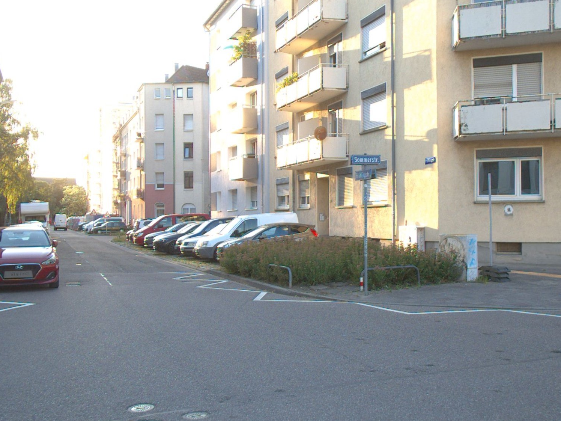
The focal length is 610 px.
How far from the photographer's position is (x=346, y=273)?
15.6 meters

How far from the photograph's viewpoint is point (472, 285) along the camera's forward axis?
1361cm

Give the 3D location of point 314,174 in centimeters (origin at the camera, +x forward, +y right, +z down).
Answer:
(2891, 162, -165)

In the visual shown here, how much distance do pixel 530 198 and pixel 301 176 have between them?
44.7 ft

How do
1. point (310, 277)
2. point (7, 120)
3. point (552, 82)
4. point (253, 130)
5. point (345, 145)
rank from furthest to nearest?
1. point (7, 120)
2. point (253, 130)
3. point (345, 145)
4. point (552, 82)
5. point (310, 277)

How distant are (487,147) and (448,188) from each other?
5.69 feet

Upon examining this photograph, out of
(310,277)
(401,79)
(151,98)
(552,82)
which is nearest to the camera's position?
(310,277)

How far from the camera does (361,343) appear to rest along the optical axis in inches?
292

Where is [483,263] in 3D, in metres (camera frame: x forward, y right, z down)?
(18.45, 6.26, 1.55)

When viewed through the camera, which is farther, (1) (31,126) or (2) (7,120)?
(1) (31,126)

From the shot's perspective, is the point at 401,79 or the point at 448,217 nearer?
the point at 448,217

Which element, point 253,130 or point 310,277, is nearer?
point 310,277

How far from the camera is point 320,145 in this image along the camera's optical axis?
25.6m

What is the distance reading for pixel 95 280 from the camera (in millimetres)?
16714

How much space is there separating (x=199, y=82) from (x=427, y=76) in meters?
57.4

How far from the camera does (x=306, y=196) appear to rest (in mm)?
30047

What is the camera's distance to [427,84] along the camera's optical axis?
20252mm

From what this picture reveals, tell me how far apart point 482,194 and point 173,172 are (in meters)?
59.5

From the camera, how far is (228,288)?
1423 cm

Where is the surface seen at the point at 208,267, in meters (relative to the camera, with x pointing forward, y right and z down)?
(20.86, -2.45, 1.87)

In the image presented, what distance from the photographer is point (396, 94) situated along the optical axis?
22.0 m

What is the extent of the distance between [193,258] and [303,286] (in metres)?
11.9

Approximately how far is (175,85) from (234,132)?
3989 centimetres
